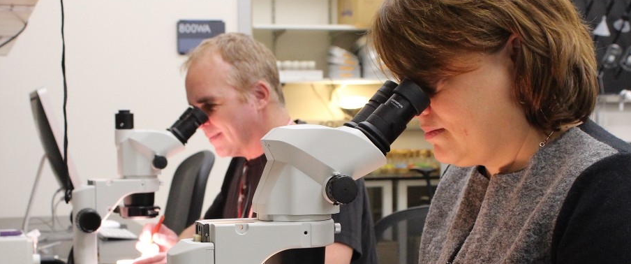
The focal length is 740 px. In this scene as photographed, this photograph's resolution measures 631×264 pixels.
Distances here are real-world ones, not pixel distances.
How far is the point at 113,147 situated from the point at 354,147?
2900 mm

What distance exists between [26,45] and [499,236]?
2.89 m

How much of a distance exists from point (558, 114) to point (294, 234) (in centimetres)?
39

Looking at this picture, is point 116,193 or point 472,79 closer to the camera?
point 472,79

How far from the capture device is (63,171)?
6.51 feet

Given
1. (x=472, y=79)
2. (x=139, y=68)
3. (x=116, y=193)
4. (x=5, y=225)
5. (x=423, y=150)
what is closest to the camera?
(x=472, y=79)

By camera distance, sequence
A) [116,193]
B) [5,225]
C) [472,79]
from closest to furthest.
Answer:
[472,79]
[116,193]
[5,225]

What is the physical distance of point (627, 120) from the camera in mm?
4090

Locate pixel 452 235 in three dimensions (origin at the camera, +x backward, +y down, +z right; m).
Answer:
(-1.15, 0.16, 0.21)

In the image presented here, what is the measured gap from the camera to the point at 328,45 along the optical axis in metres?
4.55

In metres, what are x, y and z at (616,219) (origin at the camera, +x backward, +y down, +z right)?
(-0.85, 0.10, 0.34)

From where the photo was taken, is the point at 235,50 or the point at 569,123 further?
the point at 235,50

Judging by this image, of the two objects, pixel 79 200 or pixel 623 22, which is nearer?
pixel 79 200

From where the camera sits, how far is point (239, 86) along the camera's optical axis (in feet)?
5.92

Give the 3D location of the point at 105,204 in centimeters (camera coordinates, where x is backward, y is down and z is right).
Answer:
(-164, 16, -47)

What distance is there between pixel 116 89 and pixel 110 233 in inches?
50.8

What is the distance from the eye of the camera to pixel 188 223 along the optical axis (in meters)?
2.51

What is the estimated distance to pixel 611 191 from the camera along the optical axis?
0.87 metres

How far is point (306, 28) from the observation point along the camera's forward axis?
4025mm

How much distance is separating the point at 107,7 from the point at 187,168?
3.79 feet

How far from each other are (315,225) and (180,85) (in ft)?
9.45

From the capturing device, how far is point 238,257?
793mm

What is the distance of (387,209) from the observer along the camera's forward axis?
14.5 ft
